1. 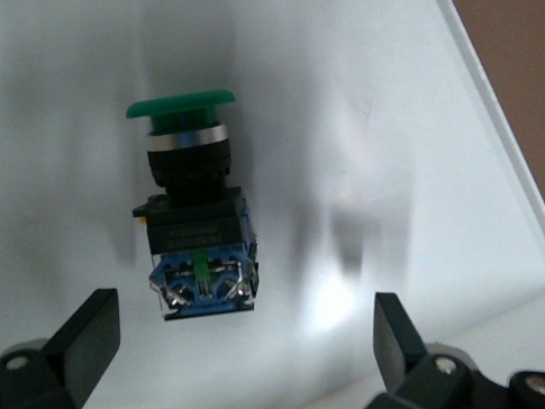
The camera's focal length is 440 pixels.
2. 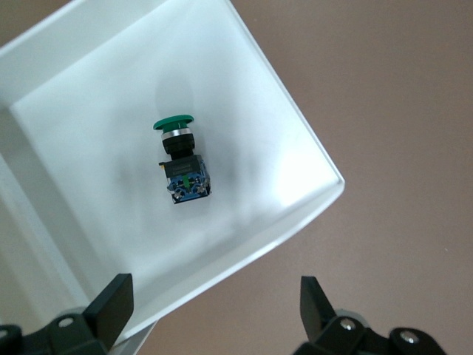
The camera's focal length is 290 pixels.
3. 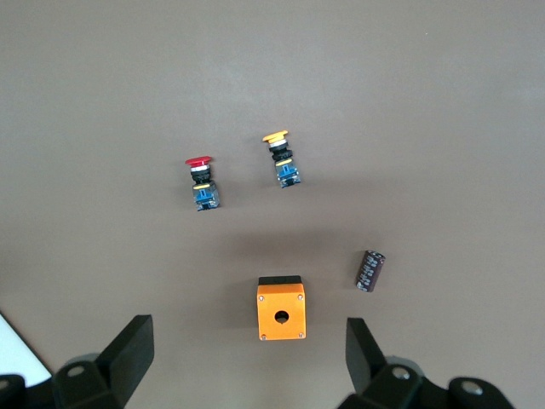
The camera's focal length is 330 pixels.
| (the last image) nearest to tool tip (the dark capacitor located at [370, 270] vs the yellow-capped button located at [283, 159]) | the yellow-capped button |
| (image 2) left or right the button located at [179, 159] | left |
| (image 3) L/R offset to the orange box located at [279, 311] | 2.2 centimeters to the right |
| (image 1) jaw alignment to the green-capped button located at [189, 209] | 2.1 centimeters to the left, 3.7 centimeters up |
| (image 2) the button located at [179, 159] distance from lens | 26.7 centimeters |
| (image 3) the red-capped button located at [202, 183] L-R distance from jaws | 9.3 centimeters to the left |
